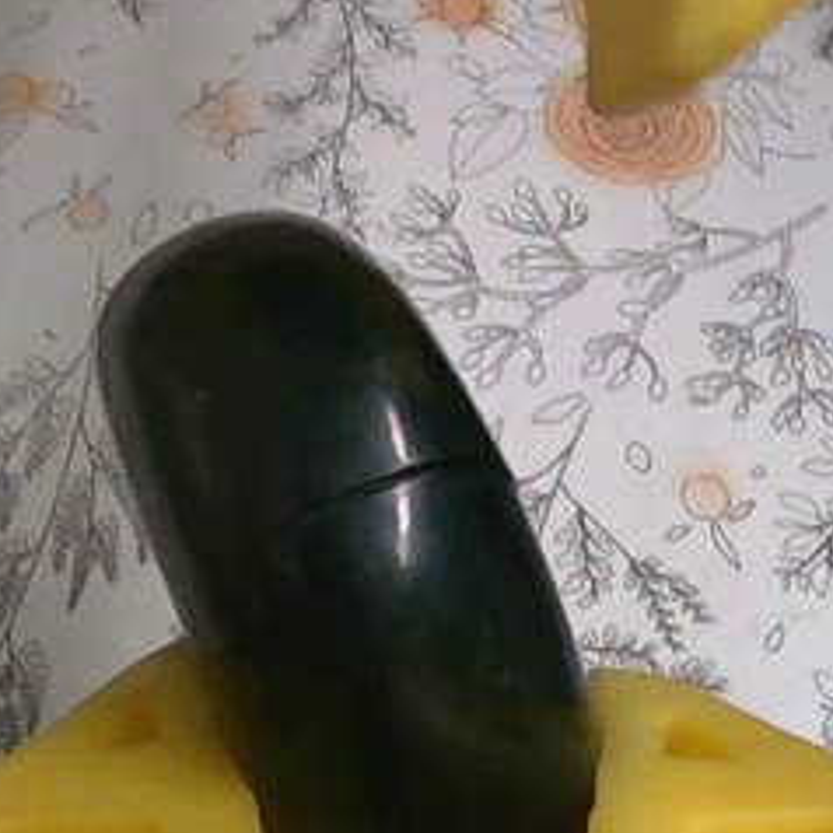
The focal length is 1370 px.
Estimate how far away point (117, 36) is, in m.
0.32
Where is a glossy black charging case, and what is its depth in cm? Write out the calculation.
Location: (341, 600)
Endpoints: (199, 649), (522, 513)
Size in pixels = √((522 − 199)² + (649 − 513)²) = 350 px
Actual size ≈ 1.8 cm
Distance from the camera = focal length × actual size ÷ size in pixels = 1370 × 1.8 ÷ 350 = 7.0 cm
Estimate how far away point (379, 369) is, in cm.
7.2
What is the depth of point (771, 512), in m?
0.24
